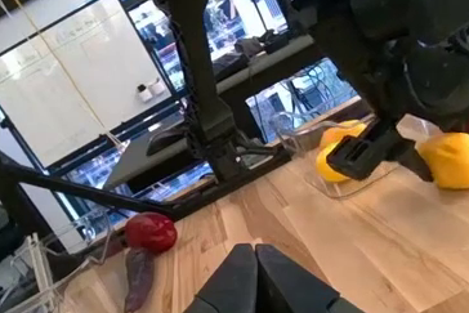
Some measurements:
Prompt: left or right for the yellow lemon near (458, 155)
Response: Right

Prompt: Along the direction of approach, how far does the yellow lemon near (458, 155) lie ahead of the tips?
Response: 11.9 in

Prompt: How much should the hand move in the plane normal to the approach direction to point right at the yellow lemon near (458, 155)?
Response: Right: 8.8 in, then down: 2.3 in

